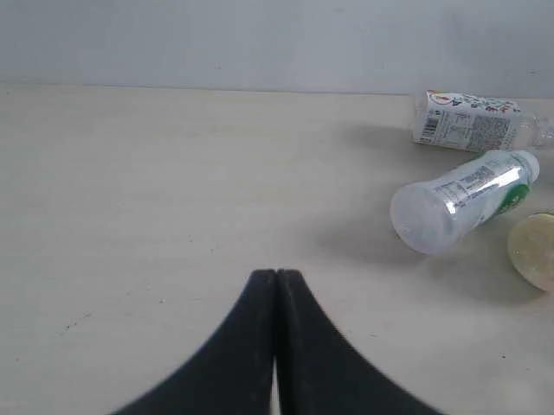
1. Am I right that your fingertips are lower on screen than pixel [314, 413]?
No.
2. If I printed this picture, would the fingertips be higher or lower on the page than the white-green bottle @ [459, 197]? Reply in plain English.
In the picture, the fingertips appear lower than the white-green bottle @ [459, 197].
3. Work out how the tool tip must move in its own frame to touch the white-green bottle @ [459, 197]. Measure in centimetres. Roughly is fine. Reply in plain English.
Shift 15 centimeters to the right, 6 centimeters down and 24 centimeters forward.
